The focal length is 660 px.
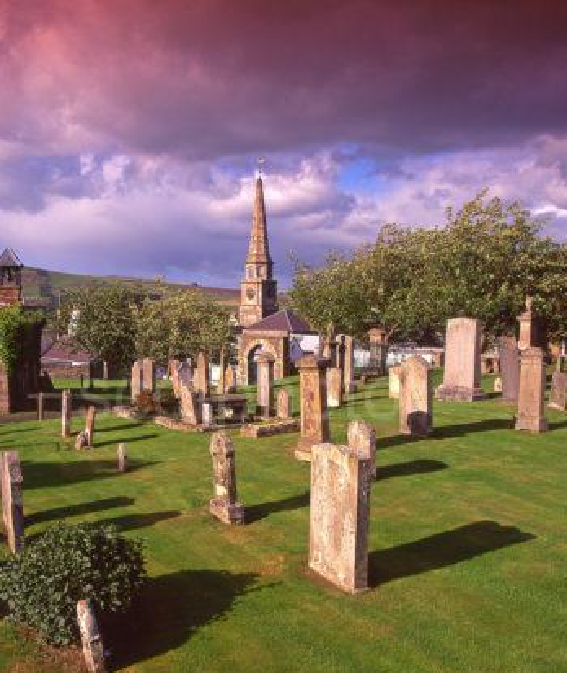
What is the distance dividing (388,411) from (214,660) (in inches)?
715

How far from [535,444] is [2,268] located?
33.0m

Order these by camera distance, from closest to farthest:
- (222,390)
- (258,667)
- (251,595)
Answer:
(258,667) < (251,595) < (222,390)

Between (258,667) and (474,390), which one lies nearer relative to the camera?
(258,667)

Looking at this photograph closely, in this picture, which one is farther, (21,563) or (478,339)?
(478,339)

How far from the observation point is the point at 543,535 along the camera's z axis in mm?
11819

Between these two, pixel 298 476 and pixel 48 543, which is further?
pixel 298 476

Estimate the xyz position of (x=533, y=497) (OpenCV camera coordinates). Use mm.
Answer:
(5301, 3447, 14163)

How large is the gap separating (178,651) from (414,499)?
7.43 metres

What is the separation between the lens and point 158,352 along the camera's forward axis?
48495 millimetres

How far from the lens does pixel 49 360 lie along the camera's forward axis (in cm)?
6728

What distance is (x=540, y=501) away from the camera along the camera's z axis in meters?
13.9

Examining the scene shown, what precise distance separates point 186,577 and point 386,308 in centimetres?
4099

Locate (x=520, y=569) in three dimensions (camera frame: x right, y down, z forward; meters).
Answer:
(3.69, 3.64, 10.28)

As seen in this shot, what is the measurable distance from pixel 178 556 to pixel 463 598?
4.74m

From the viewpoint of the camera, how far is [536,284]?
4325 centimetres

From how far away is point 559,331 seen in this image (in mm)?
45219

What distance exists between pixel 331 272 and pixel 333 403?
2843 cm

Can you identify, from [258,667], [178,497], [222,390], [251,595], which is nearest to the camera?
[258,667]

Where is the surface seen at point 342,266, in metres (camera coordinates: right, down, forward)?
(4.74, -5.55, 54.82)

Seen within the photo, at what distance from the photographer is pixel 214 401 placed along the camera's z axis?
84.9ft

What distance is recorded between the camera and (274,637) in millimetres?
8283

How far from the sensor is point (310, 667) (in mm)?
7586
